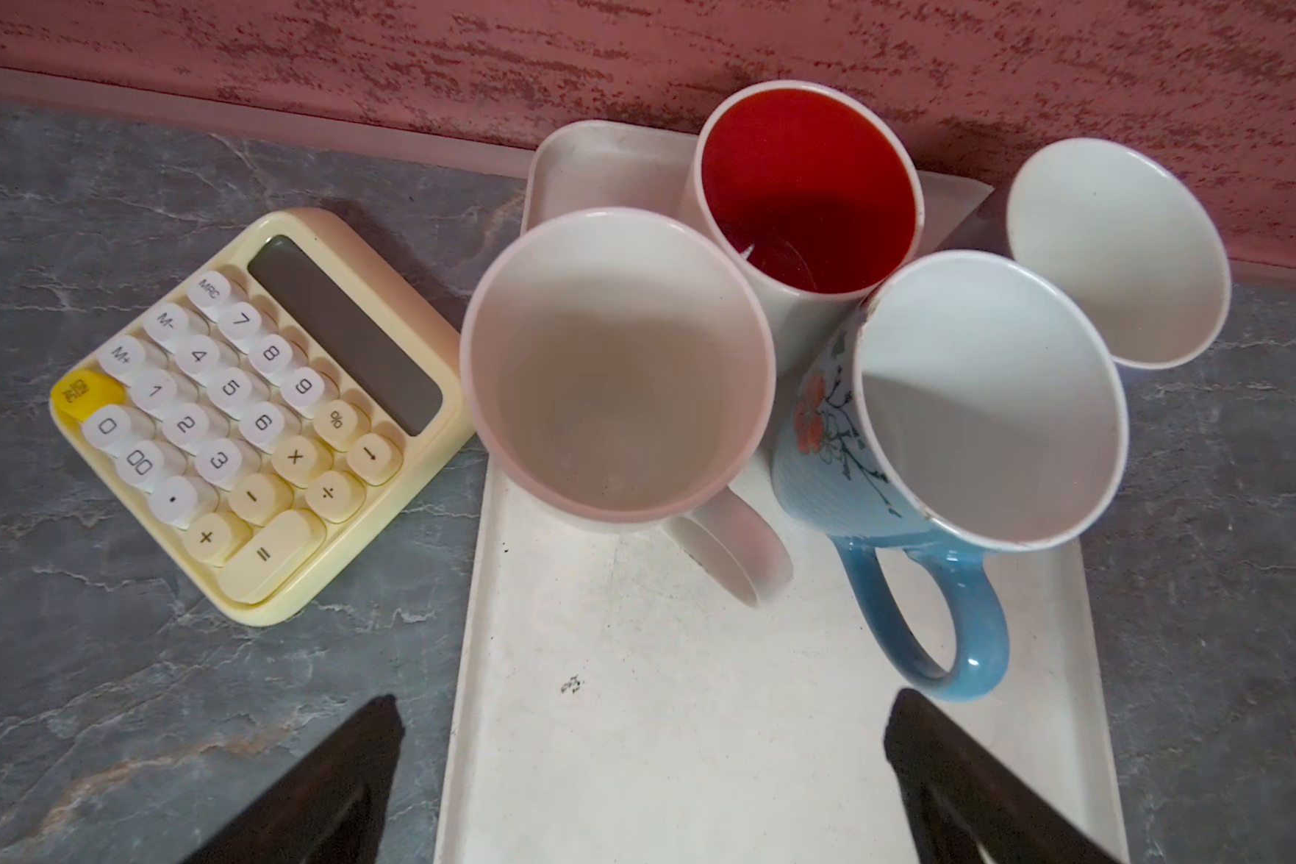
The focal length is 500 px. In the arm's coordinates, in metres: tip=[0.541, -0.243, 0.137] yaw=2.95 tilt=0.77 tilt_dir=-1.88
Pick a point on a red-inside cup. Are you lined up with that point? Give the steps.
Red-inside cup: at (805, 184)
Spot straight below the gripper: (605, 660)
Error right in the image ~ 0.079 m
Error up in the image ~ 0.180 m
Image right, in the arm's axes = (cos(yaw), sin(yaw)) = (cos(2.95), sin(2.95)) = (-0.982, 0.190)
Image up, in the arm's axes = (-sin(yaw), cos(yaw)) = (-0.190, -0.982)
Move = error right * image right + error up * image up = 0.079 * (-0.982, 0.190) + 0.180 * (-0.190, -0.982) = (-0.112, -0.162) m
Goal = tip + move = (0.541, -0.243) + (-0.112, -0.162) = (0.429, -0.405) m
Distance to move = sqrt((-0.112)**2 + (-0.162)**2) = 0.197 m
Lined up (within 0.02 m)? 0.197 >= 0.02, so no
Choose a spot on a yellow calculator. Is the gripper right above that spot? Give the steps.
Yellow calculator: at (258, 411)
Spot straight below the gripper: (605, 660)
Error right in the image ~ -0.138 m
Error up in the image ~ 0.087 m
Image right, in the arm's axes = (cos(yaw), sin(yaw)) = (cos(2.95), sin(2.95)) = (-0.982, 0.190)
Image up, in the arm's axes = (-sin(yaw), cos(yaw)) = (-0.190, -0.982)
Move = error right * image right + error up * image up = -0.138 * (-0.982, 0.190) + 0.087 * (-0.190, -0.982) = (0.119, -0.112) m
Goal = tip + move = (0.541, -0.243) + (0.119, -0.112) = (0.660, -0.355) m
Distance to move = sqrt(0.119**2 + (-0.112)**2) = 0.163 m
Lined up (within 0.02 m)? 0.163 >= 0.02, so no
